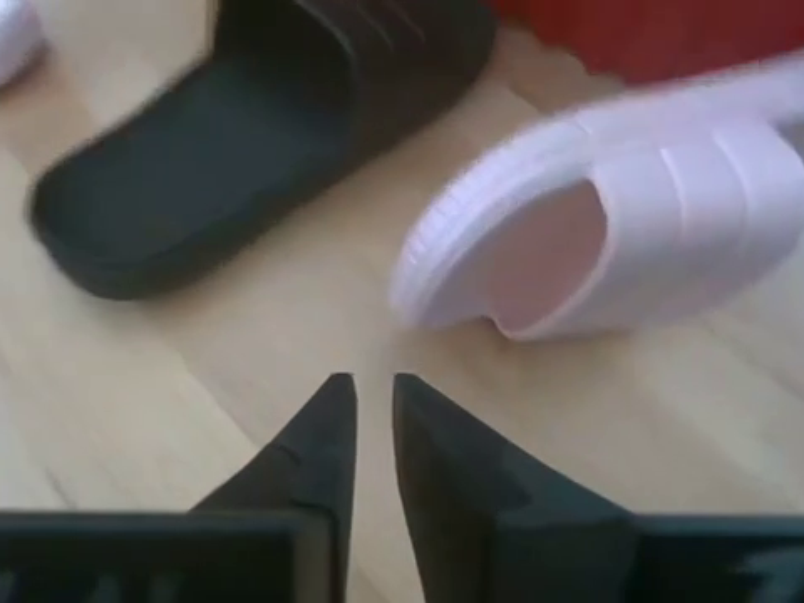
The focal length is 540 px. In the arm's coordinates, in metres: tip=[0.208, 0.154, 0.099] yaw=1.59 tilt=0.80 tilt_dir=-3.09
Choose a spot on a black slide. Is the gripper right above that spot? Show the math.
Black slide: pixel (327, 74)
Going straight down, the gripper lands at: (363, 474)
Error right in the image ~ -0.016 m
Error up in the image ~ 0.182 m
Image right, in the arm's axes = (cos(yaw), sin(yaw)) = (cos(1.59), sin(1.59)) = (-0.019, 1.000)
Image up, in the arm's axes = (-sin(yaw), cos(yaw)) = (-1.000, -0.019)
Move = error right * image right + error up * image up = -0.016 * (-0.019, 1.000) + 0.182 * (-1.000, -0.019) = (-0.182, -0.019) m
Target = tip + move = (0.208, 0.154) + (-0.182, -0.019) = (0.026, 0.135) m
Length of the move = sqrt((-0.182)**2 + (-0.019)**2) = 0.183 m
Lined up (within 0.02 m)? 0.183 >= 0.02, so no
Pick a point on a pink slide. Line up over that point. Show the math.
Pink slide: pixel (633, 210)
Going straight down, the gripper lands at: (363, 474)
Error right in the image ~ 0.077 m
Error up in the image ~ 0.063 m
Image right, in the arm's axes = (cos(yaw), sin(yaw)) = (cos(1.59), sin(1.59)) = (-0.019, 1.000)
Image up, in the arm's axes = (-sin(yaw), cos(yaw)) = (-1.000, -0.019)
Move = error right * image right + error up * image up = 0.077 * (-0.019, 1.000) + 0.063 * (-1.000, -0.019) = (-0.064, 0.076) m
Target = tip + move = (0.208, 0.154) + (-0.064, 0.076) = (0.144, 0.230) m
Length of the move = sqrt((-0.064)**2 + 0.076**2) = 0.099 m
Lined up before moving (within 0.02 m)? 0.099 >= 0.02, so no
